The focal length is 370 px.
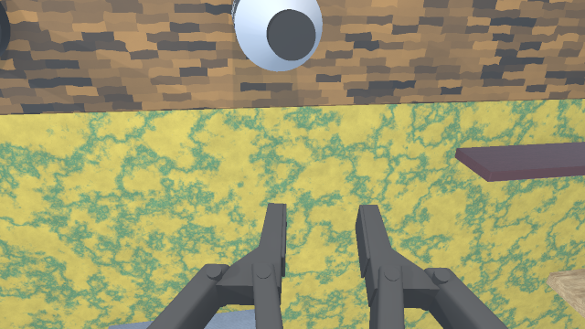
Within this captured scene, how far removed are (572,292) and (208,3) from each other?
2413mm

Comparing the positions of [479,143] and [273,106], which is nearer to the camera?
[273,106]

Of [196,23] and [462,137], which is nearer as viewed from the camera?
[196,23]

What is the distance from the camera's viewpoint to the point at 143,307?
5.667 feet

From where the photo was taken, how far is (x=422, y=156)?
5.323ft

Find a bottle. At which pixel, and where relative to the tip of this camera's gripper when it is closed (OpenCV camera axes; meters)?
[281, 31], offset (-0.018, -0.101, 0.089)

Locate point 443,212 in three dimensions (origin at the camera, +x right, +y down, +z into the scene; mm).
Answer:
(737, 234, 1783)

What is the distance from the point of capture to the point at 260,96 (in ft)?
1.437

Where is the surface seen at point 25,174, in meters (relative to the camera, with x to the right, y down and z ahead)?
(-0.994, 0.036, 1.361)

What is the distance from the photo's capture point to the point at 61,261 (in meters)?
1.547

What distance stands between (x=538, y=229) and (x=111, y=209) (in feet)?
6.889

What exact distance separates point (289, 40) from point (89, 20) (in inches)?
10.28

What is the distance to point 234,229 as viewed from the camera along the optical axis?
1623 millimetres

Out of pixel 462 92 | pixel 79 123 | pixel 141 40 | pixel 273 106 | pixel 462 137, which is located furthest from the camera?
pixel 462 137

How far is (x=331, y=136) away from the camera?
59.25 inches

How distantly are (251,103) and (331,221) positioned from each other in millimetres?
1317

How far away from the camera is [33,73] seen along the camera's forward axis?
387mm

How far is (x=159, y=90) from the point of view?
41.6 cm
